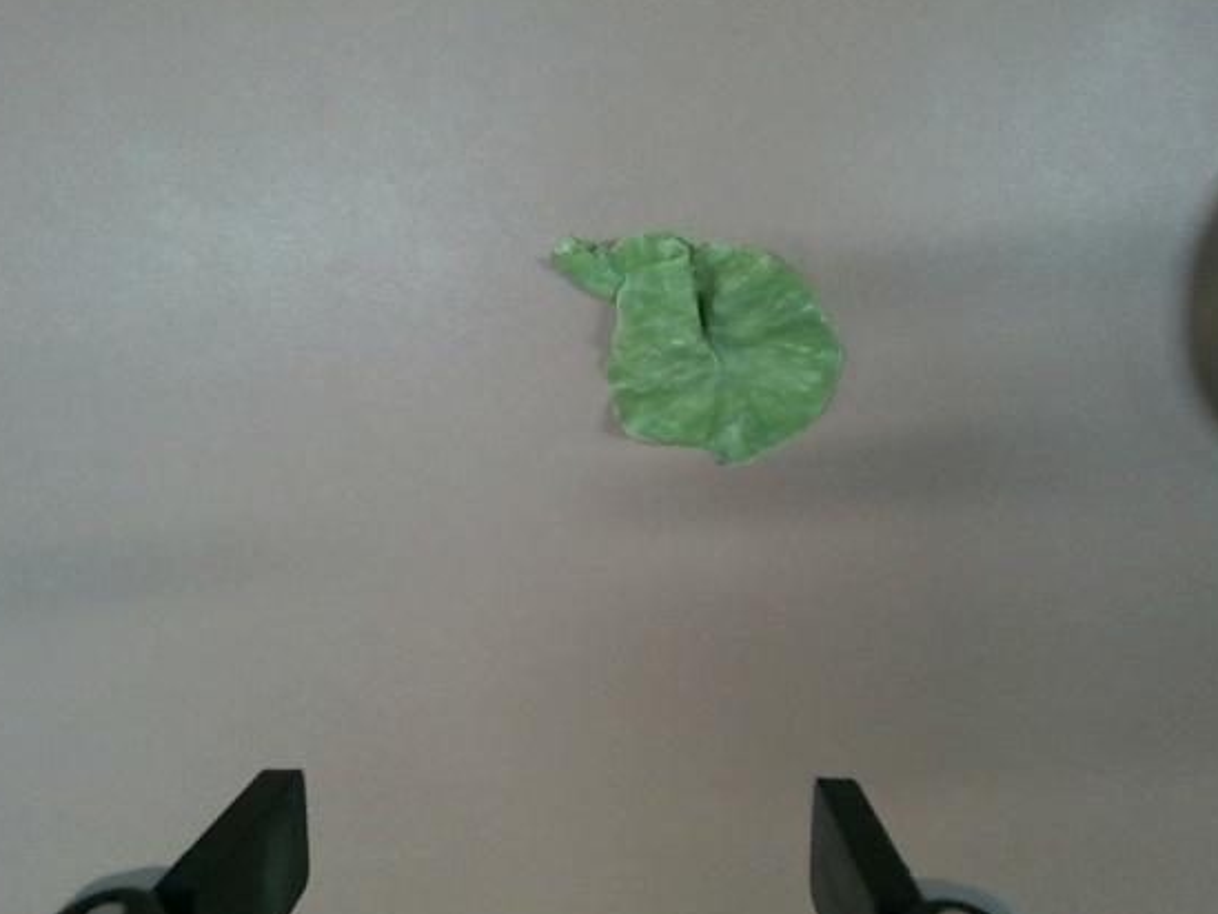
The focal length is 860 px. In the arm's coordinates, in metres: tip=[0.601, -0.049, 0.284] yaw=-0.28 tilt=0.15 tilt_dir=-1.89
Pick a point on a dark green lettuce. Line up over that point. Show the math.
Dark green lettuce: pixel (711, 347)
Spot straight below the gripper: (598, 486)
Error right in the picture ≈ 0.057 m
Error up in the picture ≈ 0.070 m
Picture right, in the arm's axes = (cos(yaw), sin(yaw)) = (cos(-0.28), sin(-0.28)) = (0.961, -0.276)
Picture up, in the arm's axes = (-sin(yaw), cos(yaw)) = (0.276, 0.961)
Move = error right * picture right + error up * picture up = 0.057 * (0.961, -0.276) + 0.070 * (0.276, 0.961) = (0.074, 0.052) m
Target = tip + move = (0.601, -0.049) + (0.074, 0.052) = (0.675, 0.003) m
Distance to move = sqrt(0.074^2 + 0.052^2) = 0.090 m
Already lined up (within 0.02 m)? 0.090 >= 0.02, so no
